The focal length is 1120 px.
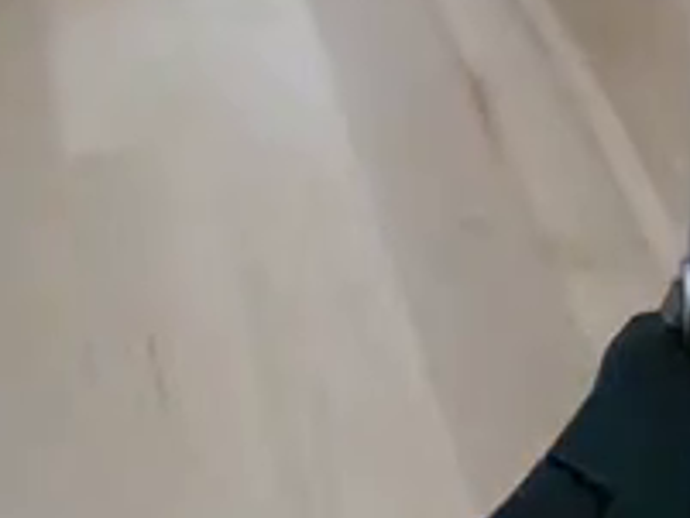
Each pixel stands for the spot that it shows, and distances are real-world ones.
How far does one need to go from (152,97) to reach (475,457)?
0.188 metres

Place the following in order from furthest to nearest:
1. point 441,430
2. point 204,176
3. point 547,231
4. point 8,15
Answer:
1. point 8,15
2. point 204,176
3. point 547,231
4. point 441,430

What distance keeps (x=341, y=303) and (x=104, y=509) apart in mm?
87

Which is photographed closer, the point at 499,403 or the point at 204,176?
the point at 499,403

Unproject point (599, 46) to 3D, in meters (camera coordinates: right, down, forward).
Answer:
(0.098, -0.083, 0.421)

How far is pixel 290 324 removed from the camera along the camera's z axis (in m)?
0.353

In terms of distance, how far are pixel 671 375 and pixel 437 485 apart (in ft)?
0.765

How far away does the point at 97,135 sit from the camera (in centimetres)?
41.3

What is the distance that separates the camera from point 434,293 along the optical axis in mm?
354

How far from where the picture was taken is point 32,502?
1.070 feet

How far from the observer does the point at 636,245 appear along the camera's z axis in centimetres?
35.6

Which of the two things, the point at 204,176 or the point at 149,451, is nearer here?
the point at 149,451

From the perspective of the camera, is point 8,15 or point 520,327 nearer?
point 520,327

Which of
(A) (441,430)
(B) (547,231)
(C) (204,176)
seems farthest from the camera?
(C) (204,176)

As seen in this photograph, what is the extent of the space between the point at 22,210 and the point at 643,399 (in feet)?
1.106

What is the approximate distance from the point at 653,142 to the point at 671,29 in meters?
0.066

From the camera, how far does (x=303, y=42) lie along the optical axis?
43.5 cm

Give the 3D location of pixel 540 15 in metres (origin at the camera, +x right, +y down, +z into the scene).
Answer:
(0.077, -0.097, 0.434)

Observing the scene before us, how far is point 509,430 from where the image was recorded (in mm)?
321

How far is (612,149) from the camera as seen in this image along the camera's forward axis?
0.386 meters

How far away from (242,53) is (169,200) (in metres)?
0.075

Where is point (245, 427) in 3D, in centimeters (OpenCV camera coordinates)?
(-2.5, 4.7, 33.2)

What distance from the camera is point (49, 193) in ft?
1.305
